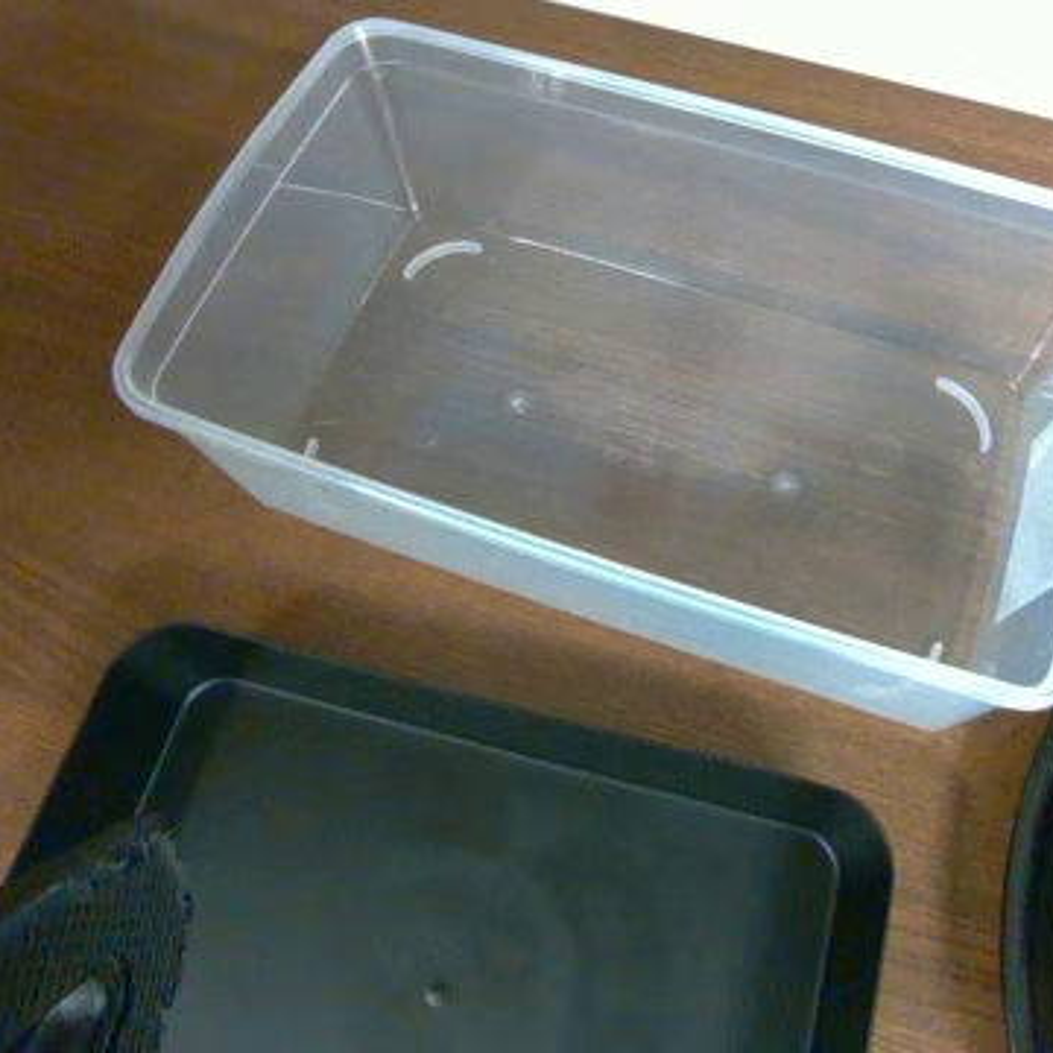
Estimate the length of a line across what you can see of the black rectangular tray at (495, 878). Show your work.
Actual size ≈ 27.6 cm
Edges: (43, 802), (871, 1013)
Size in pixels = √((871 - 43)² + (1013 - 802)²) = 854 px
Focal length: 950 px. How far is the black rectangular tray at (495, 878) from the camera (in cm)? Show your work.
Distance from the camera = focal length × actual size / size in pixels = 950 × 27.6 / 854 = 30.7 cm
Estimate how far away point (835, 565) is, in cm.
38.0
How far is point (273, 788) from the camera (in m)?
0.342
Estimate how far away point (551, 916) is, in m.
0.325
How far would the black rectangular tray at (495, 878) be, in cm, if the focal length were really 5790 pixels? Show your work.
Distance from the camera = focal length × actual size / size in pixels = 5790 × 27.6 / 854 = 187.1 cm
